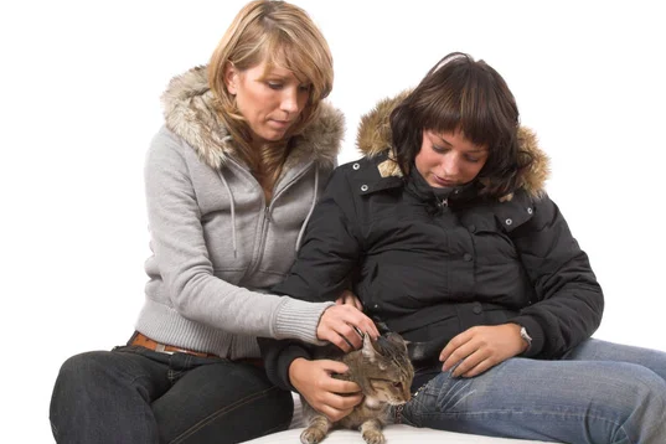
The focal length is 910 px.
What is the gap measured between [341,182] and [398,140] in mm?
161

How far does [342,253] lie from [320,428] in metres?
0.40

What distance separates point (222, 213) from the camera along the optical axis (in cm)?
210

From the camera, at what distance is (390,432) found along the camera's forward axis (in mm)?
1817

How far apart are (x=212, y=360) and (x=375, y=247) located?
0.45m

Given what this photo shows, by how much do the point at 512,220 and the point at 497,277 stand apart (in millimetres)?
131

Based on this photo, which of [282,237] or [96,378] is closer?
[96,378]

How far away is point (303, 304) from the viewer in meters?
1.83

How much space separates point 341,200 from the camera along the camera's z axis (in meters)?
2.06

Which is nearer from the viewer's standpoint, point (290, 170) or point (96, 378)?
point (96, 378)

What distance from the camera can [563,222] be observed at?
6.94 ft

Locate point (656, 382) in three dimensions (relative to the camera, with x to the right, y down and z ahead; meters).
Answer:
(0.60, 0.30, 1.70)

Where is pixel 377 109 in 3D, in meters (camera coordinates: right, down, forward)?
(0.11, -0.27, 2.18)

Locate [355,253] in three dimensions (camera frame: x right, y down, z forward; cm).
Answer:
(5, 7, 203)

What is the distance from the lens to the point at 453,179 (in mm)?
1970

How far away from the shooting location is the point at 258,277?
84.7 inches

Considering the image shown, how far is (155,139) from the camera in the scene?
209cm

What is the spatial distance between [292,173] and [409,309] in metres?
0.43

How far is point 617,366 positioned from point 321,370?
57 cm

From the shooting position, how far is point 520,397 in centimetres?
176

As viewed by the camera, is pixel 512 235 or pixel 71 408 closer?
pixel 71 408
